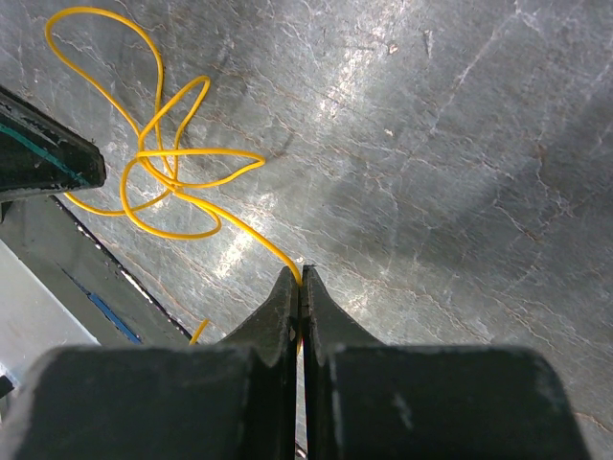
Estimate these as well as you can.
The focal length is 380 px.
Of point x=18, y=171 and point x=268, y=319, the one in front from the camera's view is point x=268, y=319.
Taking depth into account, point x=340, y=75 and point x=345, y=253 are 0.071 m apart.
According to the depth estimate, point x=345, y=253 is 0.160 m from the camera.
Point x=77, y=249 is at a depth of 0.281 m.
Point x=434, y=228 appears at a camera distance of 0.136 m.
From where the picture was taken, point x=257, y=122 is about 0.153 m away.
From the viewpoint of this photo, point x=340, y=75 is 0.128 m away.
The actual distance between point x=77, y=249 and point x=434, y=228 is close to 0.263 m.
